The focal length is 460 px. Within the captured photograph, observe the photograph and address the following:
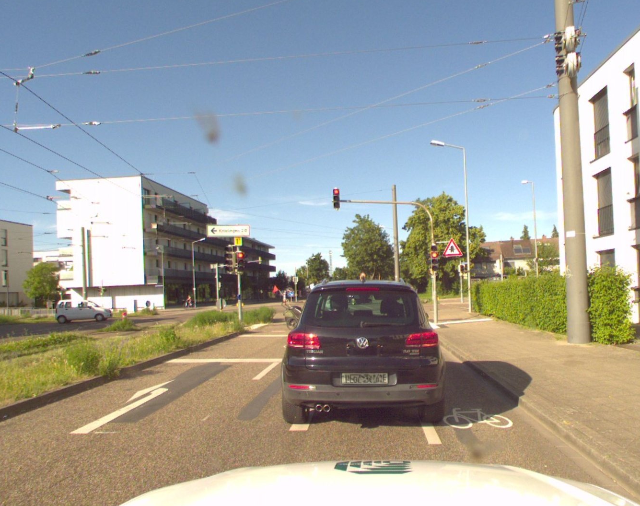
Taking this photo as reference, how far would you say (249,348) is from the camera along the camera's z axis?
1246 cm

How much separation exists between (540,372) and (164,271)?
61956 mm

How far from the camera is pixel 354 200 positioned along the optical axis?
20.0 metres

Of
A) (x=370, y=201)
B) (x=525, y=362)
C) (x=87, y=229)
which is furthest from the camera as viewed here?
(x=87, y=229)

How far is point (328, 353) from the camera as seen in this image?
4908mm

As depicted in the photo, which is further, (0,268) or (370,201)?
(0,268)

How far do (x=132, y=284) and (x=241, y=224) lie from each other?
144 feet

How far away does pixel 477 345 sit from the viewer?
10.8 metres

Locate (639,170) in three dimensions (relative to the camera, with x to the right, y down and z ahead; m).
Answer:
(10.43, -2.65, 14.33)

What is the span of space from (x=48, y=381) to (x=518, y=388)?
7.17m

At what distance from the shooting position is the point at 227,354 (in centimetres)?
1156

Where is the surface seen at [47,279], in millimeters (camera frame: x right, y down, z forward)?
(-34285, 3514, 63153)

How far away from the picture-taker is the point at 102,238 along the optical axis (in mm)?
60230

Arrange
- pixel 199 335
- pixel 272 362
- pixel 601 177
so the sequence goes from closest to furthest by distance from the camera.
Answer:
pixel 272 362 < pixel 199 335 < pixel 601 177

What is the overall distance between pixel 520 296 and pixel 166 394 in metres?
11.9

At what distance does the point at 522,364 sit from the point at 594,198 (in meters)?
12.0

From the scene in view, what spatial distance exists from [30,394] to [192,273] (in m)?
68.1

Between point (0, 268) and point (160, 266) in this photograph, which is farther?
point (0, 268)

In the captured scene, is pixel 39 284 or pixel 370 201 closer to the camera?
pixel 370 201

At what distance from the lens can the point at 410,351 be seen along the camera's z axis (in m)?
4.64

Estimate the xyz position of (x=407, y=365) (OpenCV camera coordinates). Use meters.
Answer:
(0.93, 1.16, 4.72)

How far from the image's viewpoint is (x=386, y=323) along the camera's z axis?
4.78m

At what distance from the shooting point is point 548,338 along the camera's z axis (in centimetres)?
1122
